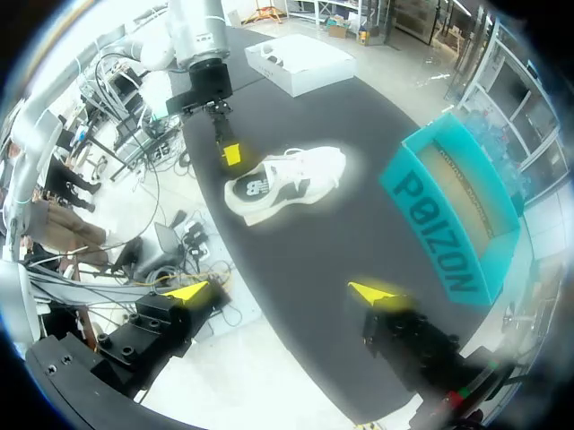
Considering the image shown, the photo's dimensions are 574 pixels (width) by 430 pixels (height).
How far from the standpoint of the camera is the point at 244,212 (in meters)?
0.384

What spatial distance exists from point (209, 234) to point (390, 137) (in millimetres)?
1089

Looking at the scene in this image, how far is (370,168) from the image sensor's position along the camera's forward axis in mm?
442

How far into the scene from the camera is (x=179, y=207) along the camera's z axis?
137.5cm

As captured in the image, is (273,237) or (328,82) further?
(328,82)

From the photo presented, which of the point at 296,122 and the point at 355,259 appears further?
the point at 296,122

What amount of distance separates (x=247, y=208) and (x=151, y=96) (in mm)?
3087

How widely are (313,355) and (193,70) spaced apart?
0.603 m

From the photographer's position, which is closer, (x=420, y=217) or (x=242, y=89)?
(x=420, y=217)

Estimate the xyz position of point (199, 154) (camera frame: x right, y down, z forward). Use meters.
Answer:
(-0.253, -0.196, 0.531)

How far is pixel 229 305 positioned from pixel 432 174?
3.821 feet

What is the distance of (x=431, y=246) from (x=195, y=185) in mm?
1529

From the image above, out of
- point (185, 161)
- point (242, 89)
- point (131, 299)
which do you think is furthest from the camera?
point (185, 161)

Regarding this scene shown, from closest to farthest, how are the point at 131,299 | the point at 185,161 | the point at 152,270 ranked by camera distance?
1. the point at 131,299
2. the point at 152,270
3. the point at 185,161

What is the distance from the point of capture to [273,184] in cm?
35.4

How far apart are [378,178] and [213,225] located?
100.0 centimetres

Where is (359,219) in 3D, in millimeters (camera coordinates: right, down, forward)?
(181, 4, 412)

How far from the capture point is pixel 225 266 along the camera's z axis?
1077mm

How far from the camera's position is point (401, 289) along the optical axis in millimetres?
350

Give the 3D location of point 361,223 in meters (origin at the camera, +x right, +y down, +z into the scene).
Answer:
(0.186, 0.014, 0.408)

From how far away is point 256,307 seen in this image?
99.9 cm

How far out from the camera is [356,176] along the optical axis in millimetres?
443

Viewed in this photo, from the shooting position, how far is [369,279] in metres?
0.371
